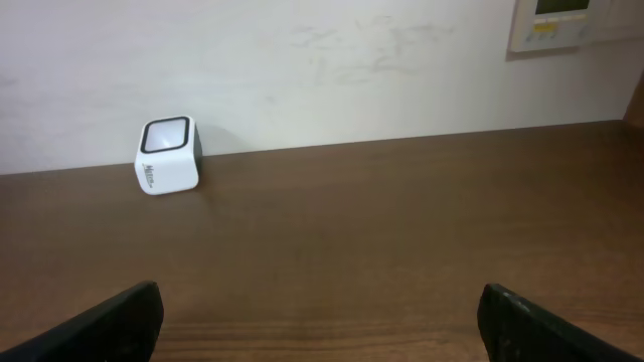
The pale wall located at (351, 60) appears at a camera distance of 0.563m.
The surface at (401, 167) is farther from the camera than the surface at (547, 241) by 0.176m.
The z-distance from the camera to the scanner located at (169, 156) is 0.502m.
In the real scene, the pale wall located at (351, 60) and the wall panel located at (564, 20) are separated by 0.353m, point to point.
Out of the surface at (580, 201) and the wall panel located at (564, 20), closest to the camera is the surface at (580, 201).
From the camera's viewpoint, the farther of the surface at (387, 85) and the surface at (158, 345) is the surface at (387, 85).
In camera coordinates, the surface at (411, 128) has a depth of 0.624m.
From the lens, the surface at (600, 54) is about 0.563m away.
